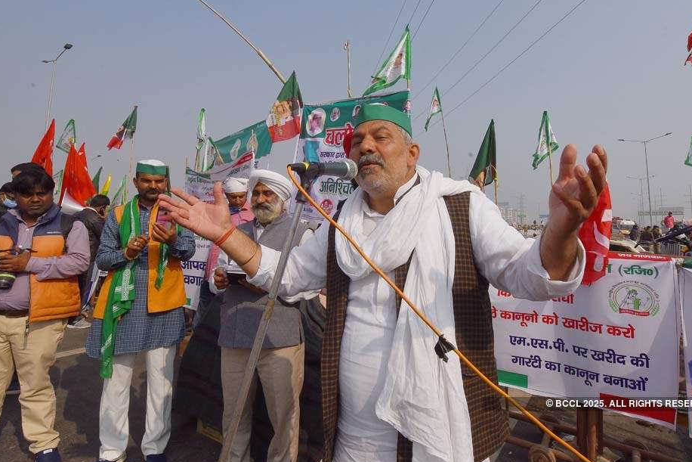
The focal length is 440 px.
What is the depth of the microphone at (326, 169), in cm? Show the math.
Edges: (288, 167), (356, 166)
Physical size across the line of sight ≈ 27.4 cm
Size in the image = √((356 − 288)² + (167 − 166)²) = 68 px
Distance from the camera = focal length × physical size ÷ size in the image = 440 × 27.4 ÷ 68 = 177.3 cm
